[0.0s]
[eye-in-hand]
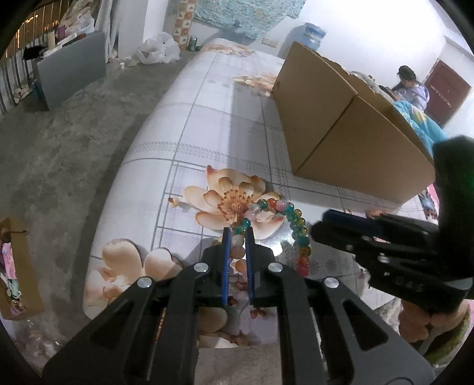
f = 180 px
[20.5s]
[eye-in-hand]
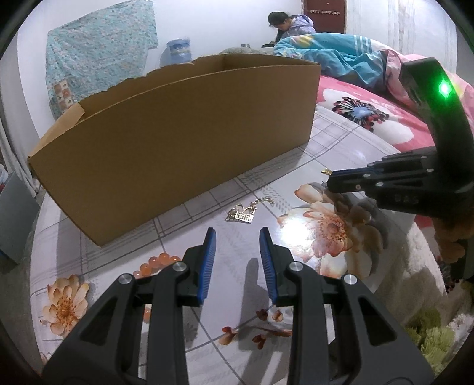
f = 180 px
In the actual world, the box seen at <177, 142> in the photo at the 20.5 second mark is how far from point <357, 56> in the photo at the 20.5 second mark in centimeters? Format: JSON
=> {"estimate_cm": 82.6}
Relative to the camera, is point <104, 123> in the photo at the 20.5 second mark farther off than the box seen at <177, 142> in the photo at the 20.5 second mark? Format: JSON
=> {"estimate": false}
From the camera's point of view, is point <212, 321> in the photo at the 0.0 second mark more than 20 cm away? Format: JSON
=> {"estimate": false}
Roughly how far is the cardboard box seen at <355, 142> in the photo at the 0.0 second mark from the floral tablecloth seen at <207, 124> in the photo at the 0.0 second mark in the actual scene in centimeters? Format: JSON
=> {"estimate_cm": 16.7}
